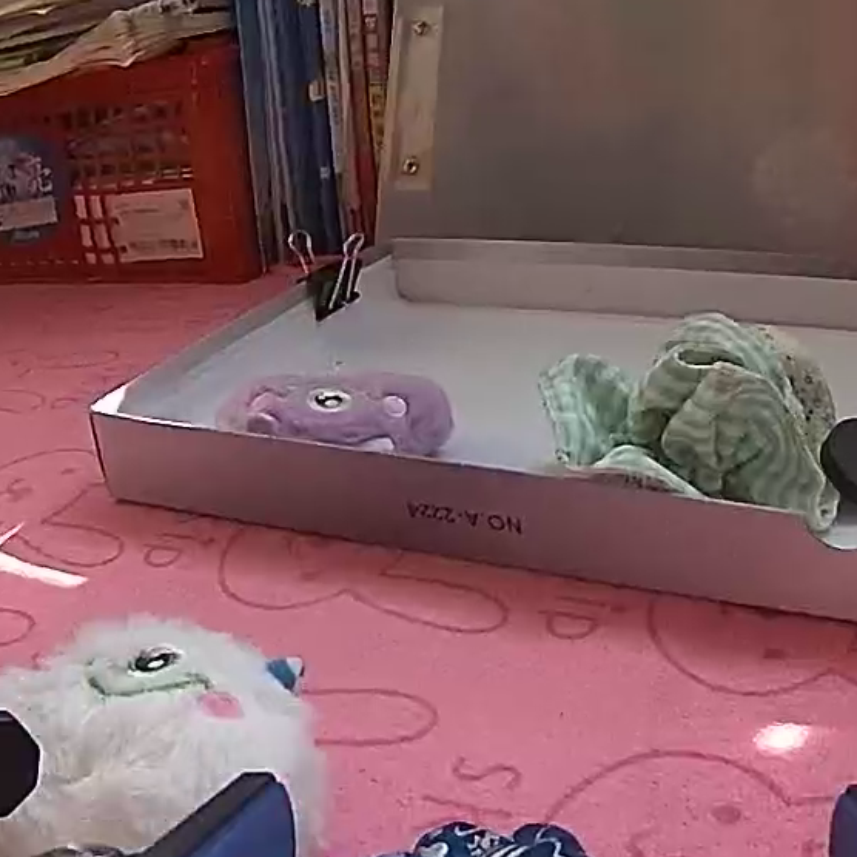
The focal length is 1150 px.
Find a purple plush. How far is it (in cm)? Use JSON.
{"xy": [401, 412], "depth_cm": 38.0}
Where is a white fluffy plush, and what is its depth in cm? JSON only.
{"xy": [144, 719], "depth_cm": 21.9}
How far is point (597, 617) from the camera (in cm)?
31.7
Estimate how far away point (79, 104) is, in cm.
62.3
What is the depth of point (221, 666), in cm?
23.9
